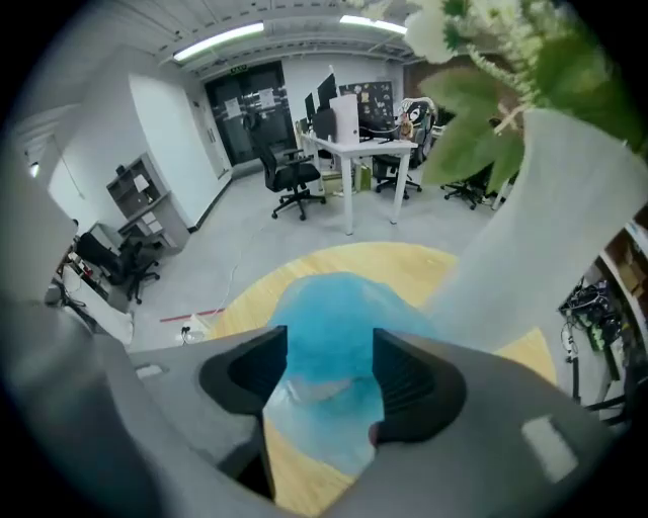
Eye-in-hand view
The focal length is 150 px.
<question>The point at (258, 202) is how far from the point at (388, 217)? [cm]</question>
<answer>183.2 centimetres</answer>
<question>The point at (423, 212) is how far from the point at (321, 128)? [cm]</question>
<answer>139.2 centimetres</answer>
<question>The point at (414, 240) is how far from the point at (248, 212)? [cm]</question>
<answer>206.8 centimetres</answer>
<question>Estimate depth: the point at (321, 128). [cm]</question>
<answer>113.5 centimetres</answer>
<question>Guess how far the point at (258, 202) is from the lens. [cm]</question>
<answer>214.0 centimetres</answer>
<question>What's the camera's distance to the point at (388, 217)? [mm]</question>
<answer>1550 millimetres</answer>
